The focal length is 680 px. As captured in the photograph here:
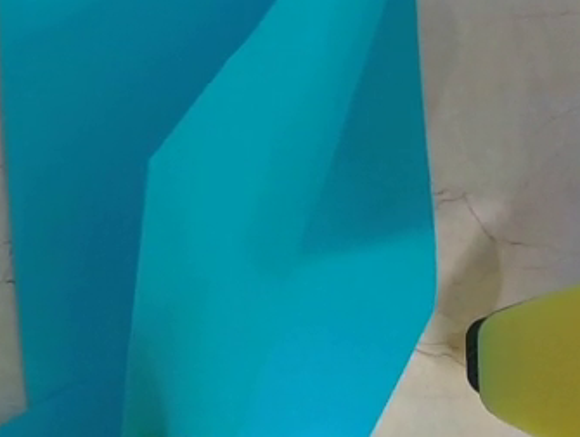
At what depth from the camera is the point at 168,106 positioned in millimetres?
118

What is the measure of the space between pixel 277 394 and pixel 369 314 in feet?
0.090

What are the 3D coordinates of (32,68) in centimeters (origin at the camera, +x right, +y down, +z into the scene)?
(-4.1, -2.4, 10.3)

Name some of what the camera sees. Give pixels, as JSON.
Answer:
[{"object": "paper plane", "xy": [206, 153]}]

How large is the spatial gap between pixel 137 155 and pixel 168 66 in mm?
17

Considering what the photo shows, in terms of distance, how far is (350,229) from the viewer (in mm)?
143

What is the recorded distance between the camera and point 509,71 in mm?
176

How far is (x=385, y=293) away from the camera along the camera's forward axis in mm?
150

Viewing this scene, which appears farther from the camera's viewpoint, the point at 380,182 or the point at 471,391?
the point at 471,391

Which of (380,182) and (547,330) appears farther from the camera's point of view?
(380,182)

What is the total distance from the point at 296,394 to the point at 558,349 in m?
0.054

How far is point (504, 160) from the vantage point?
0.578 ft

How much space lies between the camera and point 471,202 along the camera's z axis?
0.556ft

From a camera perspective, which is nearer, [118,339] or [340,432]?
[118,339]

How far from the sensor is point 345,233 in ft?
0.467

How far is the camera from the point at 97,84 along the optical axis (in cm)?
11.0

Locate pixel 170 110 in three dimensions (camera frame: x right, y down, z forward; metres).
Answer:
(-0.021, -0.019, 0.118)

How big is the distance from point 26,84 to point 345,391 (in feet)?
0.287
